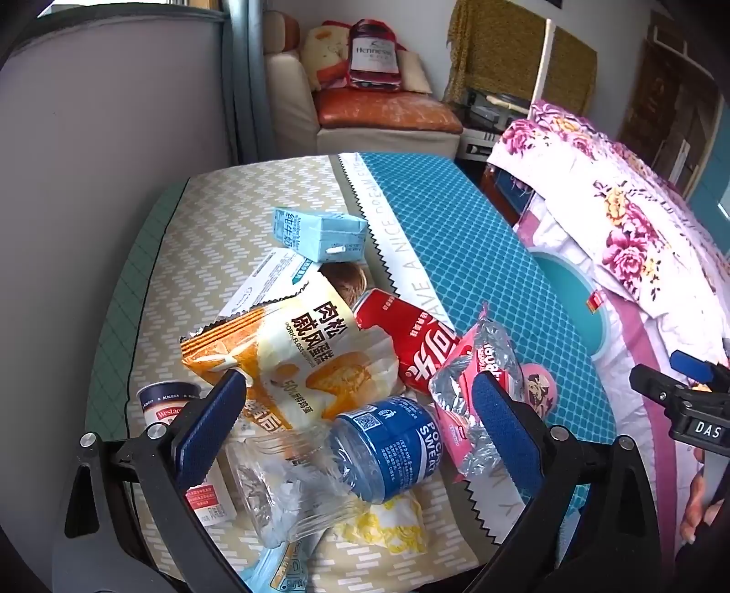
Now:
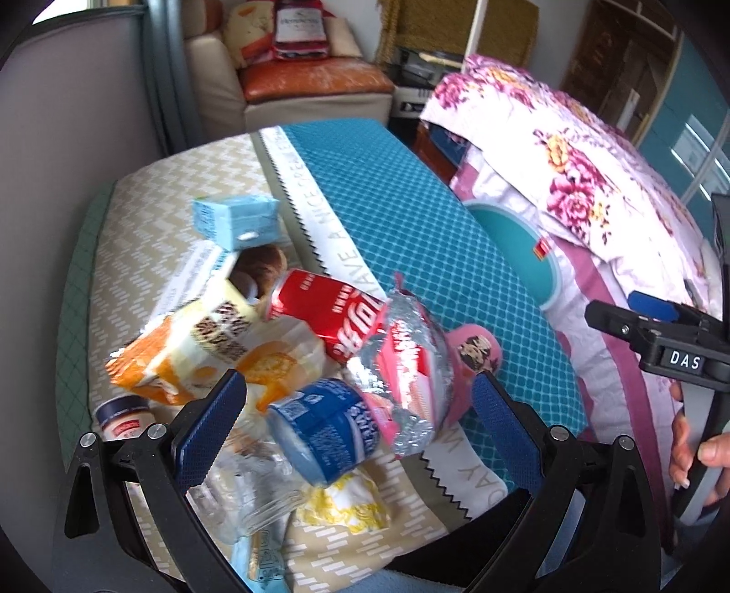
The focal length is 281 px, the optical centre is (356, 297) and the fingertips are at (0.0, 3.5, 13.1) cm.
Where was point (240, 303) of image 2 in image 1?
[341, 306]
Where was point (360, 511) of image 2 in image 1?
[404, 532]
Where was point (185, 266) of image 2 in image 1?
[262, 269]
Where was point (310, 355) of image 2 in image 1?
[385, 372]
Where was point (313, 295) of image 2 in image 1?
[392, 316]
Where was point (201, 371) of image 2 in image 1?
[285, 367]
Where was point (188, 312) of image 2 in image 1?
[283, 306]
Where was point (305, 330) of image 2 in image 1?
[389, 346]
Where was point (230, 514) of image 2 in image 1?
[273, 519]
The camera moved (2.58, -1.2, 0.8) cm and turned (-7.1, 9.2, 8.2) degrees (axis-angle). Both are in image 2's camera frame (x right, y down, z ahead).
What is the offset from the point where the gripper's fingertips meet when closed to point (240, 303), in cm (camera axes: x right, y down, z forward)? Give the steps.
Match in image 1: (341, 306)
Lens distortion: too large to triangulate
Estimated depth ≈ 12.5 cm
Right of the camera ≈ -5.5 cm
Down from the camera ≈ 0.3 cm
Offset = (right, down, depth) − fingertips = (-5.5, 0.3, 12.5) − (0.0, 3.5, 13.1) = (-5.5, -3.2, -0.6) cm
Is that point where the fingertips would close? no
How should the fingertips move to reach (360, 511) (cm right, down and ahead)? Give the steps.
Match in image 1: (404, 532)
Lens distortion: too large to triangulate
Estimated depth ≈ 14.9 cm
Right of the camera ≈ 0.2 cm
Down from the camera ≈ 14.5 cm
Offset = (right, down, depth) − fingertips = (0.2, 14.5, 14.9) − (0.0, 3.5, 13.1) = (0.2, 11.0, 1.8) cm
Is that point where the fingertips would close? no
